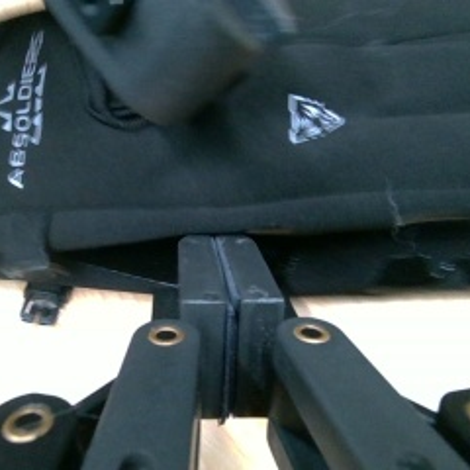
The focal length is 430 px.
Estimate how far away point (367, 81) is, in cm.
11.7
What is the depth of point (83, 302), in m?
0.116
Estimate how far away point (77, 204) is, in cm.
10.5
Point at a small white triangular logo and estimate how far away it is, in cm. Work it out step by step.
Position in the image: (314, 122)
Opposite edges: (290, 119), (343, 119)
Apparent size = 343 - 290 = 53 px
True size ≈ 1.3 cm
Depth = focal length × true size / apparent size = 430 × 1.3 / 53 = 10.5 cm
